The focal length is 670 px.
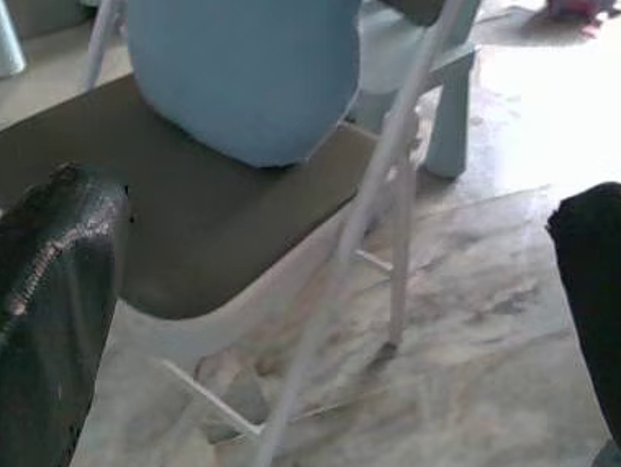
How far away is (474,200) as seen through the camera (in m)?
1.249

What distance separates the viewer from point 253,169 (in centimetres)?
66.3

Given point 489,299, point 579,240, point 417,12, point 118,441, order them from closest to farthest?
1. point 579,240
2. point 417,12
3. point 118,441
4. point 489,299

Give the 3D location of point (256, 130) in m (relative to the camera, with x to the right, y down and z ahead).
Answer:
(-0.052, -0.098, 0.627)

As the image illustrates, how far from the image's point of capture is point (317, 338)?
673mm

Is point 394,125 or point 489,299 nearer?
point 394,125

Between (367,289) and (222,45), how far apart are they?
22.22 inches

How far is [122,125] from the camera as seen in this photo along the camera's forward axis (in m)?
0.707

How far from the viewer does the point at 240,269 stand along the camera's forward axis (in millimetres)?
565

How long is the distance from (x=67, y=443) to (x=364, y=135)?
66.6 centimetres

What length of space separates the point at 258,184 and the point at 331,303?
13.8cm

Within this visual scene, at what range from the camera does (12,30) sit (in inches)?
56.29

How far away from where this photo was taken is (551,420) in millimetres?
939

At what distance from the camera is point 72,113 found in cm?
72.0

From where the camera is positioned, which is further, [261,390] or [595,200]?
[261,390]

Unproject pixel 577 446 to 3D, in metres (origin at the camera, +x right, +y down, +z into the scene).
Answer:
(0.350, 0.278, 0.914)

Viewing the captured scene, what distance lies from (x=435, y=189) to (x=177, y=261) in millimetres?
789

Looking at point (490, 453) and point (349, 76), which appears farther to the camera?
point (490, 453)

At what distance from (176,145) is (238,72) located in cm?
11.6

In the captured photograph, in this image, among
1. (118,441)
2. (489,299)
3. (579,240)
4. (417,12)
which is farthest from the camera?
(489,299)

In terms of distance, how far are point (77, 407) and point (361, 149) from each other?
63.8cm

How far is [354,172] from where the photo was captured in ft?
2.223

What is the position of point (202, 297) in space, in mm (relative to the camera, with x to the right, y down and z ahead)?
(-88, 51, 540)
